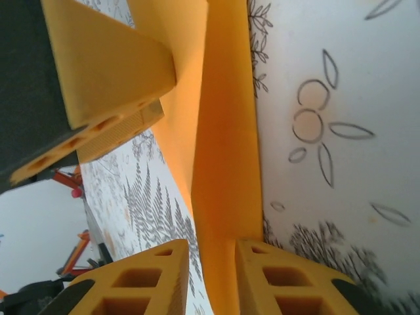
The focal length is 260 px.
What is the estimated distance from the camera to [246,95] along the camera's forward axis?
3.27 inches

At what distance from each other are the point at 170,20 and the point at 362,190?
0.282 ft

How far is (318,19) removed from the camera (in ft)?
0.199

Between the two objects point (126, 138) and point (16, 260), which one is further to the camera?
point (16, 260)

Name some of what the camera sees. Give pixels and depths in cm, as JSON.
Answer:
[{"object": "paper", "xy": [227, 144], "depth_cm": 8.9}]

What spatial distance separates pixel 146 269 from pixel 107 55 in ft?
0.200

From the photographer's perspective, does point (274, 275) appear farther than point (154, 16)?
No

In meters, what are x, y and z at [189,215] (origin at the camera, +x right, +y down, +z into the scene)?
(-0.011, 0.032, 0.141)

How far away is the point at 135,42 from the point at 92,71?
0.064ft

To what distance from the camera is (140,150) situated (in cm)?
19.1

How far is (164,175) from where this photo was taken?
160 mm

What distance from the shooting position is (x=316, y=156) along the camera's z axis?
68mm

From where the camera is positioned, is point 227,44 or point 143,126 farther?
point 143,126

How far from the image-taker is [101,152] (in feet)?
0.432

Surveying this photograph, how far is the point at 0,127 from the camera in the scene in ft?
0.211

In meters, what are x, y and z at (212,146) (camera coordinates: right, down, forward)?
(0.001, -0.004, 0.091)

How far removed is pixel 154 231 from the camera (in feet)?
0.653

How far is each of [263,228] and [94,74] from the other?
0.072 metres
